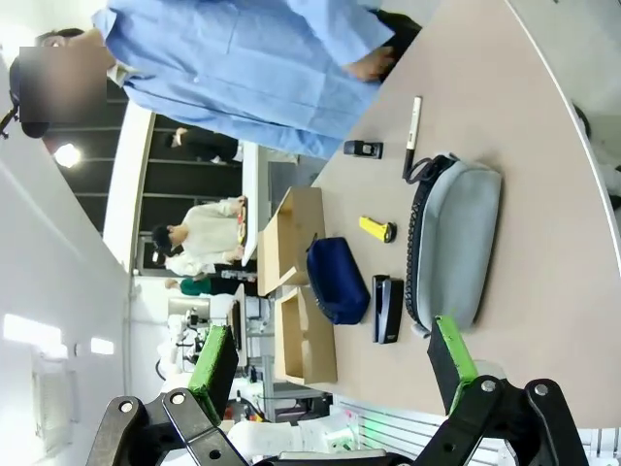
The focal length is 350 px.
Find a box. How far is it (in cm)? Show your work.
Position in the image: (305, 359)
Edge pixels: (305, 286), (305, 384)
Size in pixels = 384 − 286 = 98 px
True size ≈ 24.0 cm
Depth = focal length × true size ÷ size in pixels = 350 × 24.0 ÷ 98 = 85.7 cm
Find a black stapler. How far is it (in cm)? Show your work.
Position in the image: (386, 288)
Edge pixels: (388, 276), (388, 343)
Size in pixels = 343 − 276 = 67 px
True size ≈ 11.5 cm
Depth = focal length × true size ÷ size in pixels = 350 × 11.5 ÷ 67 = 60.1 cm
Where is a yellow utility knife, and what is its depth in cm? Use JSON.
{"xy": [384, 232], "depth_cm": 60.6}
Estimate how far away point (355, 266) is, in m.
0.745
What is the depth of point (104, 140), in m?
5.351
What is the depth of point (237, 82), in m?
0.719
